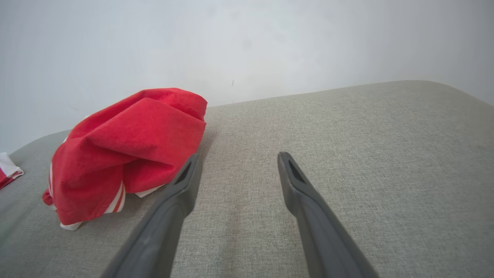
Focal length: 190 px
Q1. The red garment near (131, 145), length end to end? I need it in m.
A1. It's about 0.209 m long.

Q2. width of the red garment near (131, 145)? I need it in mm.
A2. Around 82 mm across.

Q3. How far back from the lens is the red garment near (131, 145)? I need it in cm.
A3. 15.2 cm from the camera.

